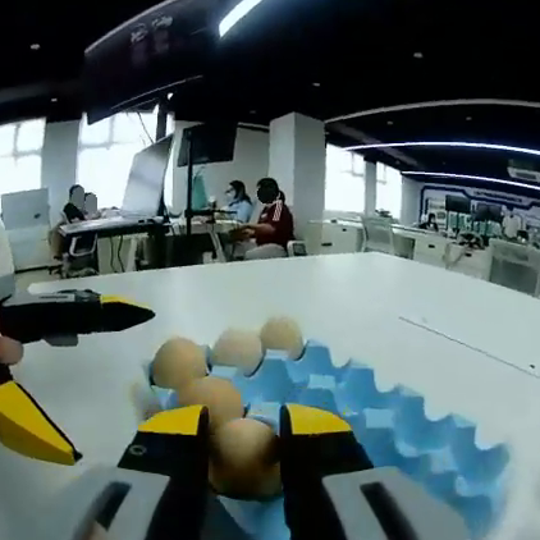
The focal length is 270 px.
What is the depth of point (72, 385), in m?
0.199
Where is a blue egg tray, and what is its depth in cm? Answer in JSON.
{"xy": [438, 453], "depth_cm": 9.4}
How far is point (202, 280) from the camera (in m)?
0.556
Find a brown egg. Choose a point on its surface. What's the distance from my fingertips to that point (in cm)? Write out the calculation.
Where the fingertips would meet: pixel (267, 391), depth ≈ 12.8 cm
Brown egg: pixel (282, 334), depth ≈ 22.5 cm
Forward = object depth − fingertip depth = 22.5 − 12.8 = 9.7 cm
Right of the fingertips ≈ 2.1 cm
Down from the fingertips ≈ -1.0 cm
Straight-line distance = √(forward² + right² + down²) = √(9.7² + 2.1² + (-1.0)²) = 10.0 cm
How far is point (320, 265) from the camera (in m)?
0.733
